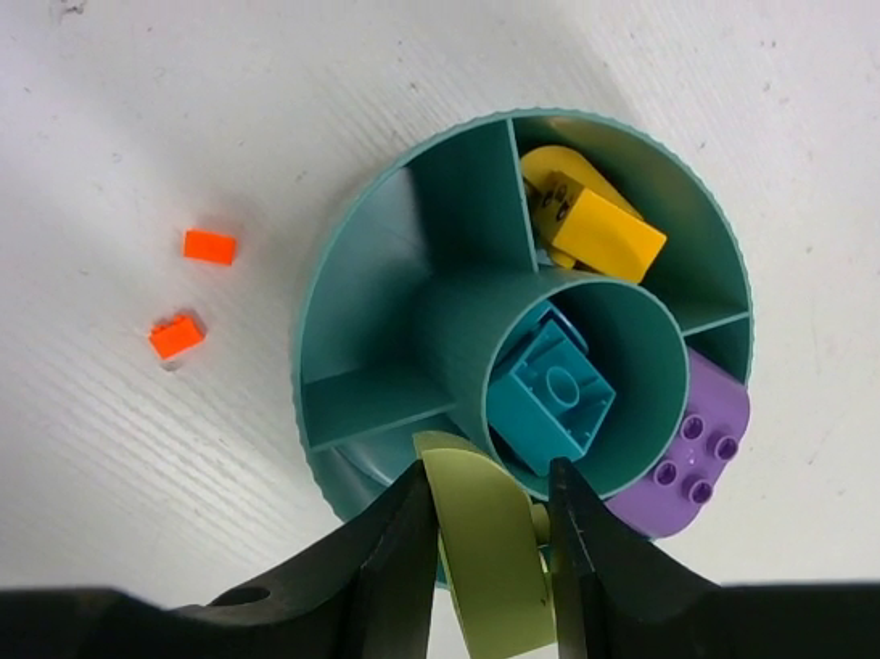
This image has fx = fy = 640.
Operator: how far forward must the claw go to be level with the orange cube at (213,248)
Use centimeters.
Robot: 9.9 centimetres forward.
